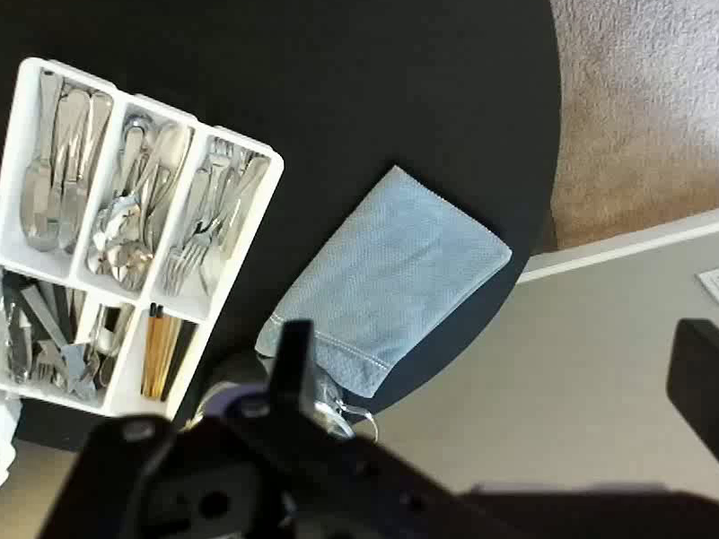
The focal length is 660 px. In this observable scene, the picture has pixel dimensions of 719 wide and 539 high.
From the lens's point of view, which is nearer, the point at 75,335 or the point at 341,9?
the point at 341,9

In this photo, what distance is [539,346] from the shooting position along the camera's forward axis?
5.238ft

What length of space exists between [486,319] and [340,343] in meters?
0.221

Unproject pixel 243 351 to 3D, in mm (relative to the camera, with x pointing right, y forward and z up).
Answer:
(-173, 985, -122)

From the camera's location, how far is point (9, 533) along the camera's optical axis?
1477 millimetres

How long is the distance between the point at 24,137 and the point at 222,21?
26.3 centimetres

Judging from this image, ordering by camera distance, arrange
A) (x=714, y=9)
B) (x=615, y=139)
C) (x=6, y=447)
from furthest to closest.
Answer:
(x=615, y=139), (x=714, y=9), (x=6, y=447)

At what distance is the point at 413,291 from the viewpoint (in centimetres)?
92.4

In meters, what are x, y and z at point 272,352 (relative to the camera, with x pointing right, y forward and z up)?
(-0.126, 0.952, -0.120)

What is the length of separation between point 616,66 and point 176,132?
3.830 feet

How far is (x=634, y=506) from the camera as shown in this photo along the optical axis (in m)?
0.092

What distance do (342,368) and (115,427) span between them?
0.882 m

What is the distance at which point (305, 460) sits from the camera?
0.307ft

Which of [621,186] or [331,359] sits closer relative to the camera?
[331,359]

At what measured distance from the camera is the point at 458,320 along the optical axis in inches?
38.34

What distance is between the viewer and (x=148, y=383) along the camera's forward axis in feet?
3.163

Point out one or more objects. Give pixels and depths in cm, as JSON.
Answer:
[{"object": "white cutlery tray", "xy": [56, 273], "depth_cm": 85.1}, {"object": "folded grey-blue cloth", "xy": [390, 273], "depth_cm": 90.1}]

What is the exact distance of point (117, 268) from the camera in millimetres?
861
